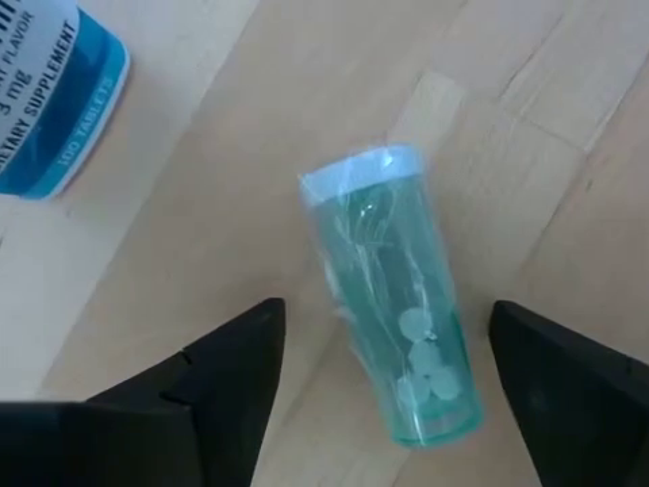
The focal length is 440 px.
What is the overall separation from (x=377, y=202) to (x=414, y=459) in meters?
0.065

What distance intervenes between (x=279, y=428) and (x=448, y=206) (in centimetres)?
7.1

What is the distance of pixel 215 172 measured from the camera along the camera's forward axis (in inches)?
4.56

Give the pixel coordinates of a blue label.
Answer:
(8, 87)

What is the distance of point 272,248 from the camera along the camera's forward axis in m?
0.114

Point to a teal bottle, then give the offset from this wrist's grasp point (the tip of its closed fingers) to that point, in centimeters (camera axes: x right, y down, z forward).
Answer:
(392,330), offset (-0.1, 0.0, -0.7)

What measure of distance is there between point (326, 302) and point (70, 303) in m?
0.069

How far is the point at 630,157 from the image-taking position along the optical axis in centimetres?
10.3

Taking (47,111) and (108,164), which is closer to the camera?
(47,111)

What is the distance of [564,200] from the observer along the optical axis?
0.105 meters

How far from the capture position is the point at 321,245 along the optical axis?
10.9 centimetres

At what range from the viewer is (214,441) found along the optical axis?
0.211 feet

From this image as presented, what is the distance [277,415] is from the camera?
0.113 metres

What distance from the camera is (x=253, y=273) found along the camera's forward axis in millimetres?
114

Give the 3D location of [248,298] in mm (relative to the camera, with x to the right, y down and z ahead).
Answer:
(-20, 14, 114)

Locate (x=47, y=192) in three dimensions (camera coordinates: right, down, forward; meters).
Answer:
(-0.070, -0.013, 0.115)

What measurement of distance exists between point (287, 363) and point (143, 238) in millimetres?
50
